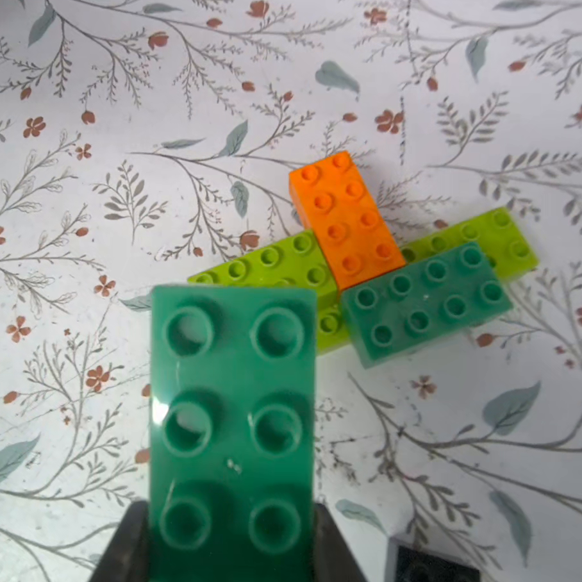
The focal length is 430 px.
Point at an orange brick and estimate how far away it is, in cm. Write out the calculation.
Position in the image: (329, 192)
Opposite edges: (313, 164), (373, 278)
Apparent size = sqrt((373 - 313)**2 + (278 - 164)**2) = 129 px
Real size ~ 6.0 cm
Distance = focal length * real size / apparent size = 430 * 6.0 / 129 = 20.0 cm
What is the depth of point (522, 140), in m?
0.250
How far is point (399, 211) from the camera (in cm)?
24.5
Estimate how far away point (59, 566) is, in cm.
20.8
